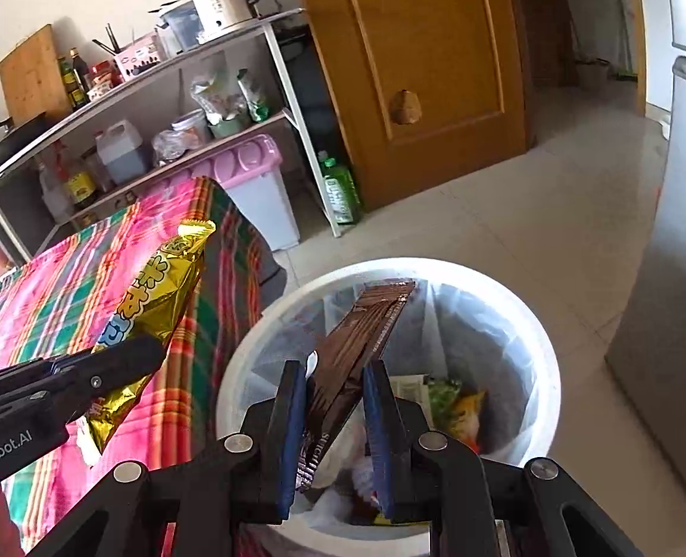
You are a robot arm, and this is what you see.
**From this vantage point, how far off is the brown wrapper at column 356, row 351?
Options: 12.8 cm | 25.1 cm**
12.8 cm

**how far away is the spot at pixel column 225, row 329 from the camera in this shot
Options: 100.1 cm | 34.2 cm | 58.5 cm | 171.3 cm**
34.2 cm

**Tell me how far into the scene the spot at pixel column 155, row 190 sits, measured from the camera.
Options: 182.9 cm | 290.2 cm | 115.3 cm | 72.7 cm**
115.3 cm

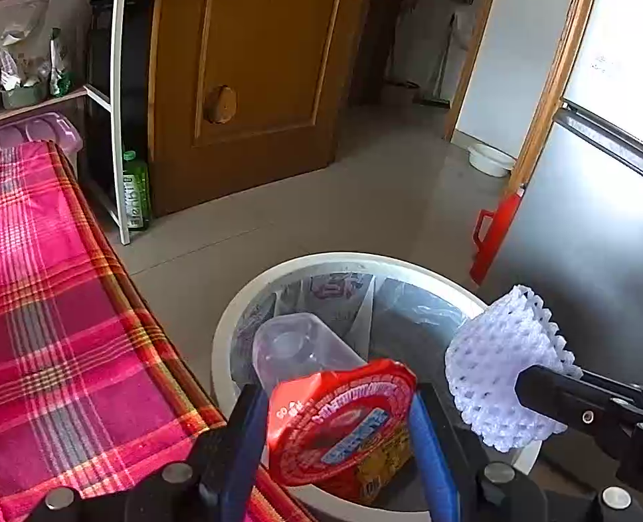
**From this vantage point, how far off is the white lined bin at column 236, row 311?
Options: 28.1 cm | 15.9 cm**
28.1 cm

**how far away is the spot at pixel column 495, row 227 from the camera in this shot
Options: 66.4 cm | 24.9 cm | 108.4 cm | 40.7 cm**
108.4 cm

**Tell me how far into the scene the red-lidded snack cup at column 342, row 427 sits, measured from the camera.
Options: 10.7 cm | 6.5 cm**
10.7 cm

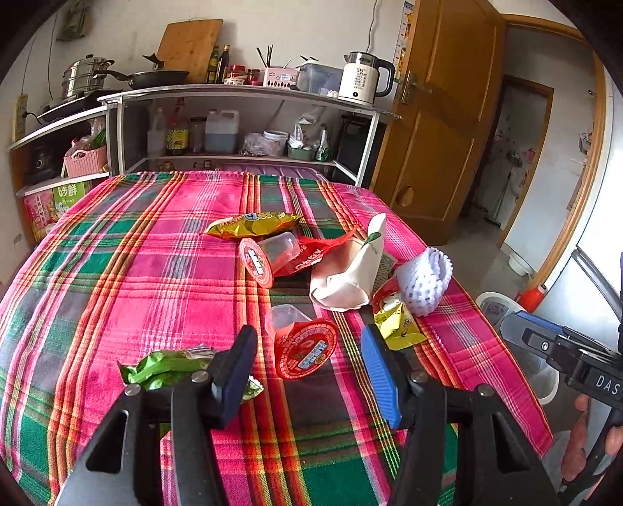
**From this vantage point, how far off is the jelly cup at column 306, row 348?
Options: 13.5 cm | 19.9 cm**
13.5 cm

**how far away is the spot at pixel column 231, row 90 from the camera in this shot
Options: 31.7 cm | 15.9 cm | 62.9 cm | 124.9 cm**
62.9 cm

**Tell me how far into the scene the spot at pixel column 127, row 188 sits, measured from the camera.
Options: 14.8 cm | 70.5 cm | 6.8 cm | 32.3 cm**
32.3 cm

